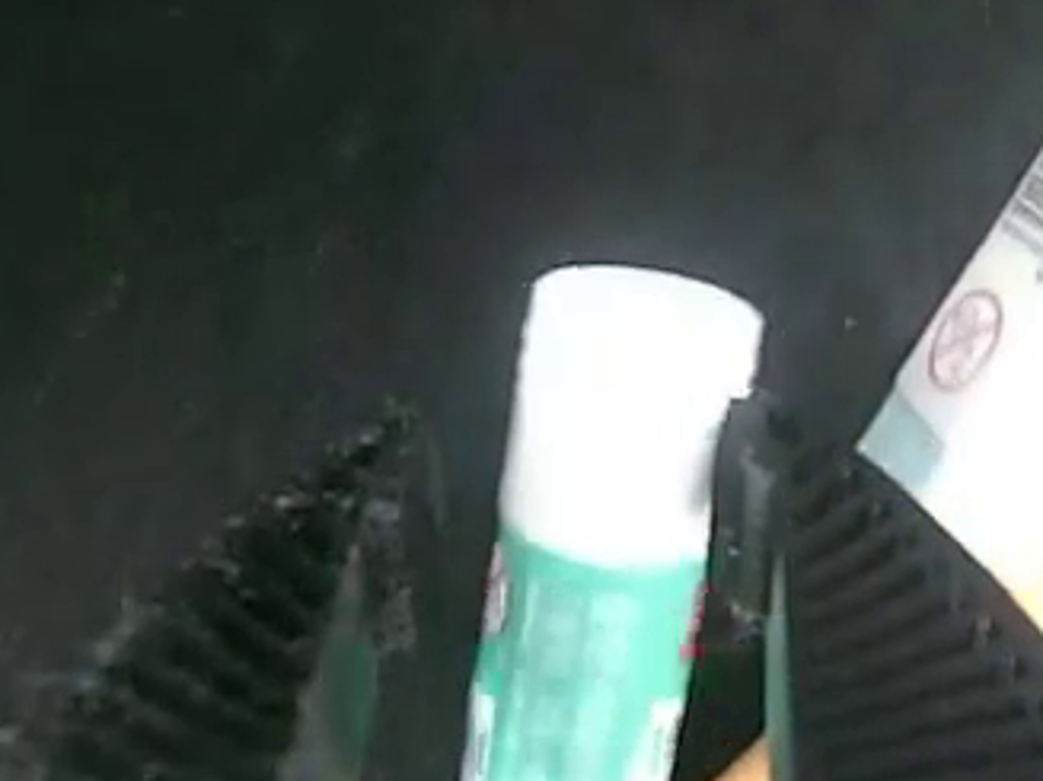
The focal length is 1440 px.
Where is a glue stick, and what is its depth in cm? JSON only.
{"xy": [636, 358], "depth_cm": 12.3}
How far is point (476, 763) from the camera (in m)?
0.136
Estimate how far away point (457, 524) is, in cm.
14.1
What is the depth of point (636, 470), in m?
0.125
